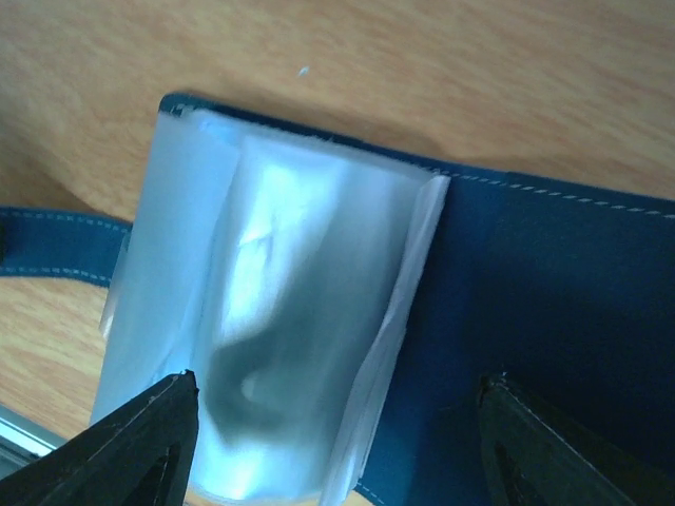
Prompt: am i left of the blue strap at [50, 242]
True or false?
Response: false

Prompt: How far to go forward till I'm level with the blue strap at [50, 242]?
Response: approx. 1.7 inches

